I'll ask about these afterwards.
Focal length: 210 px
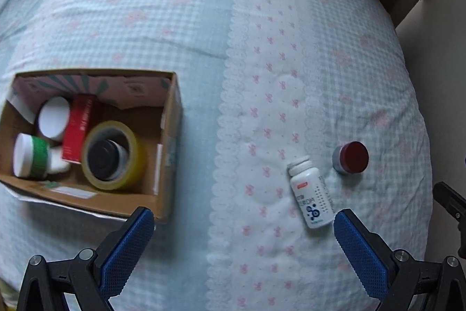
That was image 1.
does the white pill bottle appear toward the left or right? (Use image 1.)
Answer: Right
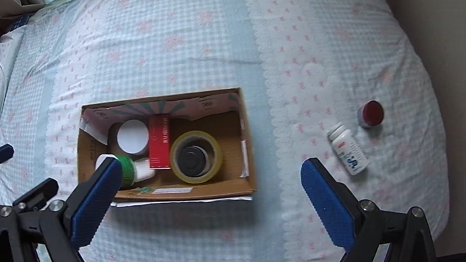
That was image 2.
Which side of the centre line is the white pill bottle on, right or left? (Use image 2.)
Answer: Right
